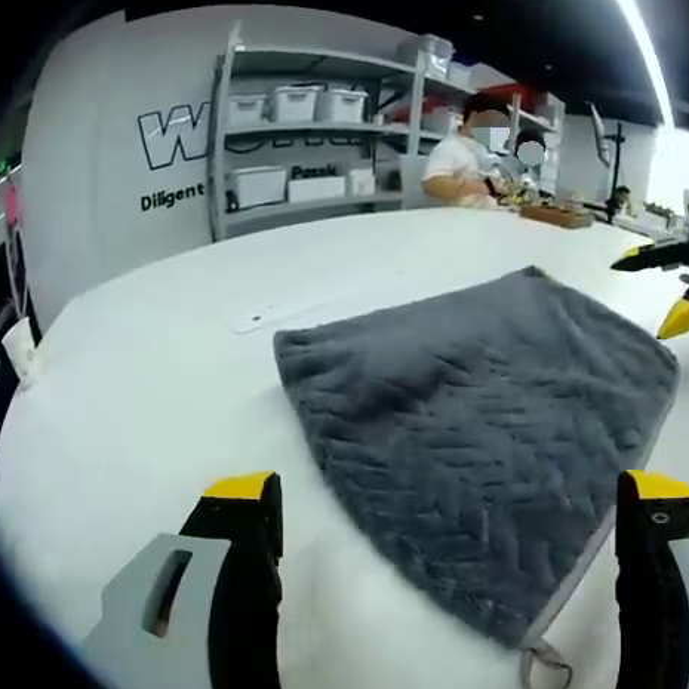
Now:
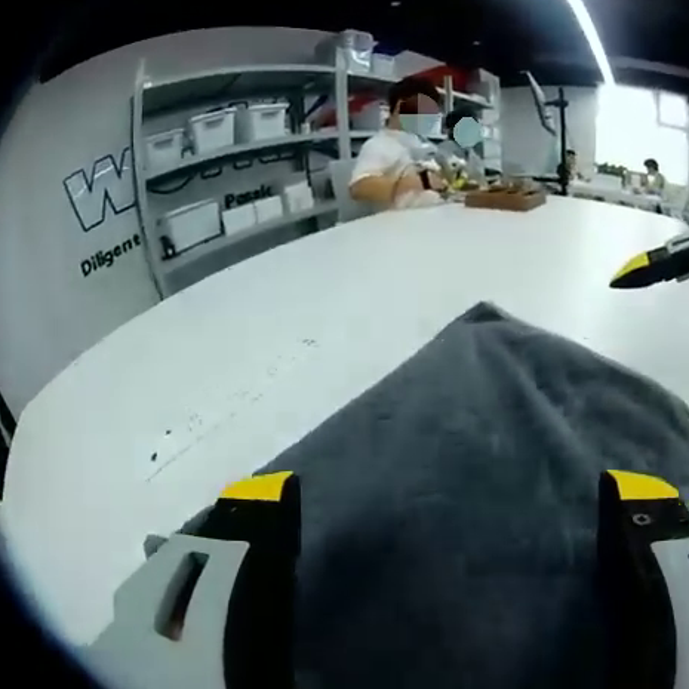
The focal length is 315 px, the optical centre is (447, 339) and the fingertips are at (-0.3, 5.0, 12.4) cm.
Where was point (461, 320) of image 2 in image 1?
[513, 275]
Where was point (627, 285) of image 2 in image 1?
[624, 268]
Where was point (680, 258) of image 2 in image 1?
[662, 252]
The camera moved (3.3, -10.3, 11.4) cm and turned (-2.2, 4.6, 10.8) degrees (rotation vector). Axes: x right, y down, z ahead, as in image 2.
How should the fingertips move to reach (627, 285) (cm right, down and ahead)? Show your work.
In image 1: (624, 268)
Lens distortion: too large to triangulate
Depth by eye ≈ 26.3 cm
Right of the camera ≈ 17.2 cm
Down from the camera ≈ -5.2 cm
From the fingertips = (right, down, depth) - fingertips = (17.2, -5.2, 26.3) - (-0.3, 5.0, 12.4) = (17.5, -10.2, 13.9) cm
Would closing now pinch that exact spot? no
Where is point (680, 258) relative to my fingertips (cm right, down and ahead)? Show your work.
In image 1: (662, 252)
Lens distortion: too large to triangulate
Depth by eye ≈ 22.2 cm
Right of the camera ≈ 21.2 cm
Down from the camera ≈ -7.4 cm
From the fingertips = (right, down, depth) - fingertips = (21.2, -7.4, 22.2) - (-0.3, 5.0, 12.4) = (21.5, -12.4, 9.8) cm
Would closing now pinch that exact spot? no
